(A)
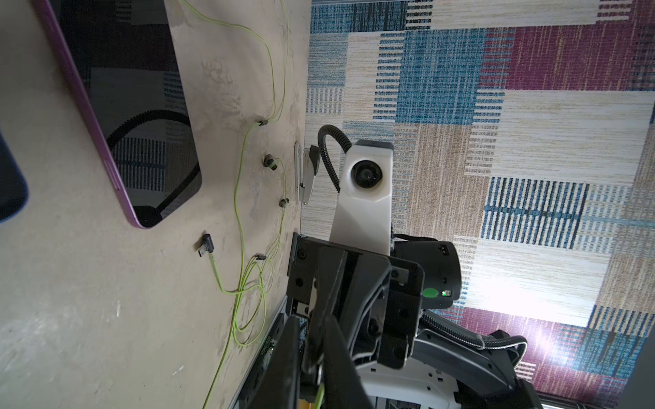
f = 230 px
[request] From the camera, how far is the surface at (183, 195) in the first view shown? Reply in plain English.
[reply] The camera sees the surface at (183, 195) in the first view shown at a depth of 184 millimetres.
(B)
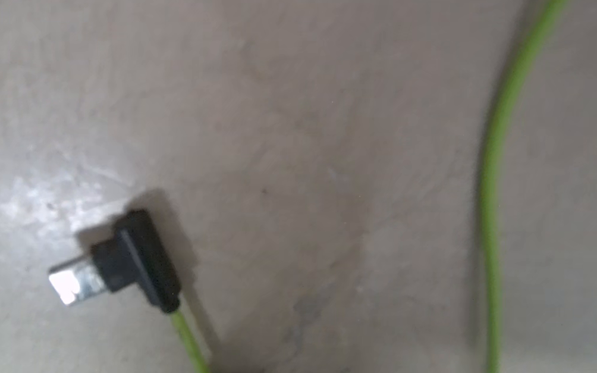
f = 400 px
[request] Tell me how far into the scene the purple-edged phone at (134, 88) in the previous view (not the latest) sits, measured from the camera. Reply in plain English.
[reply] The purple-edged phone at (134, 88) in the previous view (not the latest) is at a depth of 136 millimetres.
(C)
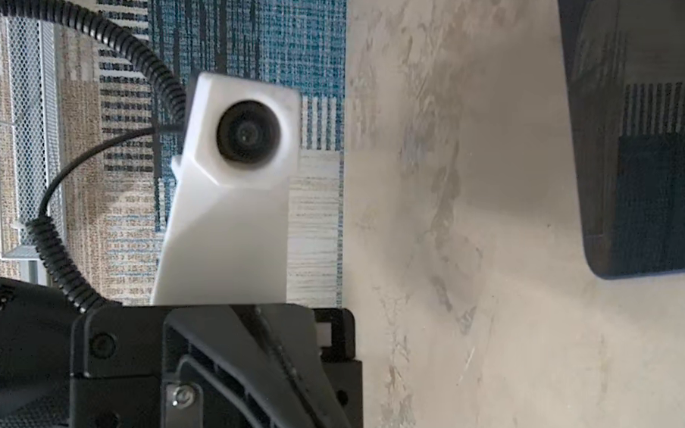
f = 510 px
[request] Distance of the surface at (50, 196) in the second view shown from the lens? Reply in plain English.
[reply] By my estimate, the surface at (50, 196) in the second view shown is 70 millimetres from the camera.
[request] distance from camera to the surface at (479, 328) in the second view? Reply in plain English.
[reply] The camera sees the surface at (479, 328) in the second view at a depth of 96 millimetres.
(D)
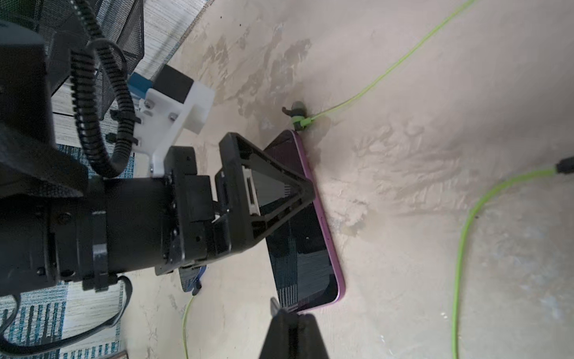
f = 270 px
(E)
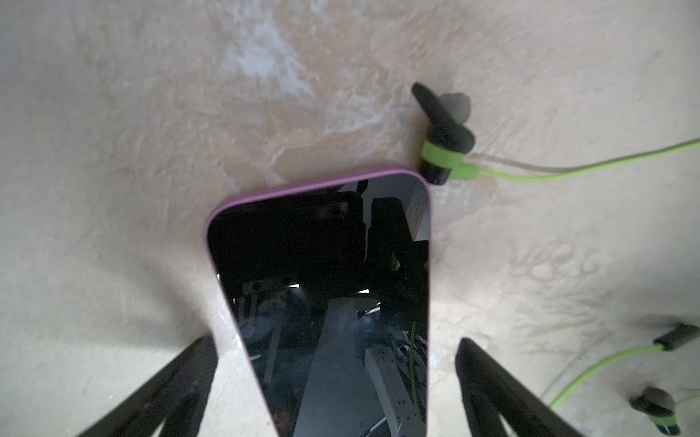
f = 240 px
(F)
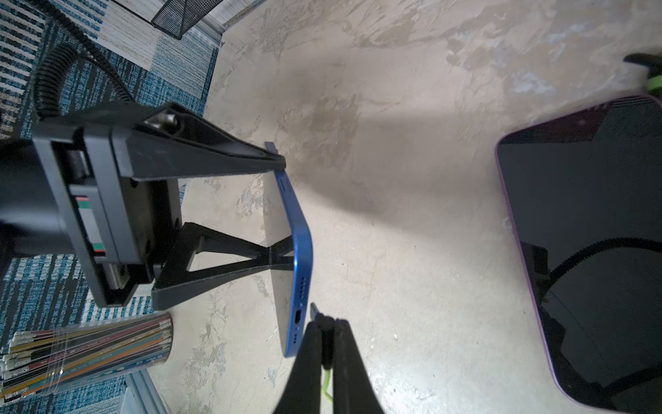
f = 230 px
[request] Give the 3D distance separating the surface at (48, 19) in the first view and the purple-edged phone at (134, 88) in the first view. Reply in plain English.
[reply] The 3D distance between the surface at (48, 19) in the first view and the purple-edged phone at (134, 88) in the first view comes to 39 millimetres.
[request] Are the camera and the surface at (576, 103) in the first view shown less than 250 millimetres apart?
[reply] No
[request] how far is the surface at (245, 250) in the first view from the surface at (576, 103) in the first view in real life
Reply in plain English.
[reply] A straight line from the surface at (576, 103) in the first view to the surface at (245, 250) in the first view would be 788 millimetres long.
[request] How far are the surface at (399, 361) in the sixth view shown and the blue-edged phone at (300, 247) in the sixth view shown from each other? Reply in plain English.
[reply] The direct distance between the surface at (399, 361) in the sixth view shown and the blue-edged phone at (300, 247) in the sixth view shown works out to 149 millimetres.
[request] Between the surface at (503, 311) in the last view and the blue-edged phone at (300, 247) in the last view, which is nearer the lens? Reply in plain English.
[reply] The blue-edged phone at (300, 247) in the last view and the surface at (503, 311) in the last view differ in depth, and the closer of them is the blue-edged phone at (300, 247) in the last view.
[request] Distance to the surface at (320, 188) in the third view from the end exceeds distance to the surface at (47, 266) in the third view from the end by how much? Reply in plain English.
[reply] The additional distance from the camera to the surface at (320, 188) in the third view from the end, beyond the surface at (47, 266) in the third view from the end, is 92 millimetres.
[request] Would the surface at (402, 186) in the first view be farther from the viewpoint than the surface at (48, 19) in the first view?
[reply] Yes
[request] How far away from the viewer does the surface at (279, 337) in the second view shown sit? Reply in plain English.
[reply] The surface at (279, 337) in the second view shown lies at roughly 90 millimetres from the camera.
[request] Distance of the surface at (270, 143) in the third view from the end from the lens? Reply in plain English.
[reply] The picture puts the surface at (270, 143) in the third view from the end at a depth of 291 millimetres.
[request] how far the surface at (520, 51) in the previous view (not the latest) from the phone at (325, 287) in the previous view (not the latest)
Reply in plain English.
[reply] The real-world distance between the surface at (520, 51) in the previous view (not the latest) and the phone at (325, 287) in the previous view (not the latest) is approximately 86 millimetres.
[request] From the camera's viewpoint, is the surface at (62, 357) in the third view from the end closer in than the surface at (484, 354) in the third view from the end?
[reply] No
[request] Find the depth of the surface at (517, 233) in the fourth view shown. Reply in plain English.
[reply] The surface at (517, 233) in the fourth view shown sits 132 millimetres from the camera.
